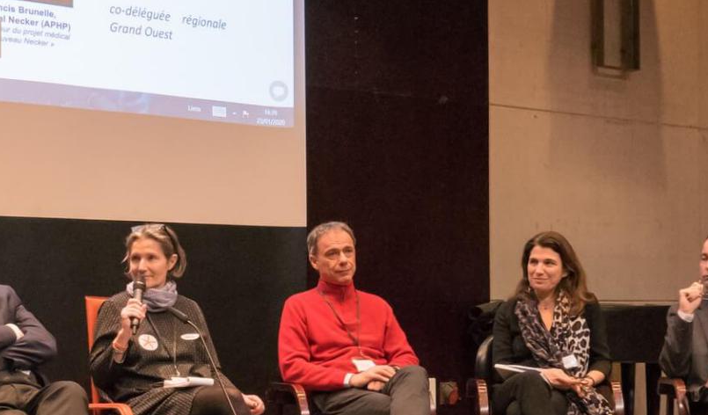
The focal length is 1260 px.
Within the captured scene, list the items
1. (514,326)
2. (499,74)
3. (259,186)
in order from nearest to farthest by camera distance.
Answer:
(514,326) → (259,186) → (499,74)

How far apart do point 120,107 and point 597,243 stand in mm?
3231

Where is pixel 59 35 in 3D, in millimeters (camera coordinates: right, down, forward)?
(-1119, -657, 4765)

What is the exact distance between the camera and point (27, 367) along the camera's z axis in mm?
3427

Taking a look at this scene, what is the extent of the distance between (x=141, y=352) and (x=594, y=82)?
14.0 feet

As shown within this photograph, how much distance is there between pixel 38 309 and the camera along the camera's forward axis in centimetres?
498

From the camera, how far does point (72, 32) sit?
480cm

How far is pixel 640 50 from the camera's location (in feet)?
24.7

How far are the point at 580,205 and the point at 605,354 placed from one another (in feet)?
9.20

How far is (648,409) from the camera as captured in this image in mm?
6471

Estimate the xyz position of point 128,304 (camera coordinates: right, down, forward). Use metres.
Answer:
(-0.64, 0.27, 3.53)

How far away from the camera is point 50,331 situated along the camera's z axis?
5075 millimetres

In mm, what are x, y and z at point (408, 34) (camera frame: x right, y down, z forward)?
(263, -859, 6463)

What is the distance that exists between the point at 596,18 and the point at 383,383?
151 inches

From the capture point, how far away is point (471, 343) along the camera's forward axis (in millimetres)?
6626

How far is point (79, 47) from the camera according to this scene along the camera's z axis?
483 cm

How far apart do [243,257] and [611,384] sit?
6.10ft

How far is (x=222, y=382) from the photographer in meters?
3.58

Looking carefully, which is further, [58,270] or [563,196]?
[563,196]

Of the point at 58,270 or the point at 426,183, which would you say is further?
the point at 426,183

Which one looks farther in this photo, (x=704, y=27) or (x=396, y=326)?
(x=704, y=27)

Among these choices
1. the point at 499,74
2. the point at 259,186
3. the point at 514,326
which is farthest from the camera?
the point at 499,74

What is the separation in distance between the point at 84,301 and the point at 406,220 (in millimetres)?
1988
